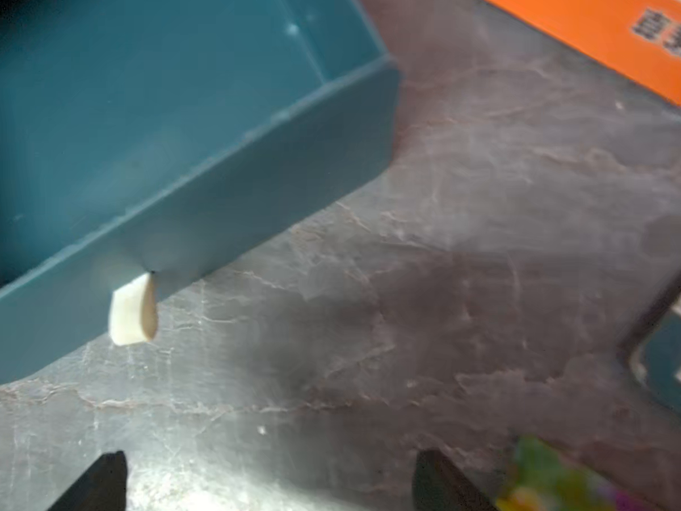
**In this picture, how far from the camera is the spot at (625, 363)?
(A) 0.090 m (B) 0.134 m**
B

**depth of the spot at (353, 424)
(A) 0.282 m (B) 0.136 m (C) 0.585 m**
B

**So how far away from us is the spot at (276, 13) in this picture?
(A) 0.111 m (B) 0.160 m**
B

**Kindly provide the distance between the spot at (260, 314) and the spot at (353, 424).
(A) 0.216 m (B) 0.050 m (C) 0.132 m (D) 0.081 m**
B

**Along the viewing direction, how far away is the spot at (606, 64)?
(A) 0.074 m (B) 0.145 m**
B

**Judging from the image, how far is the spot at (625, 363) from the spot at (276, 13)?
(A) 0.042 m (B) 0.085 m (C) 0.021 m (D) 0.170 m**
D

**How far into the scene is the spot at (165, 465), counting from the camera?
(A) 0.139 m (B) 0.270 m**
A

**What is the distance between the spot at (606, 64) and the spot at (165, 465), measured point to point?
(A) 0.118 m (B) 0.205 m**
B

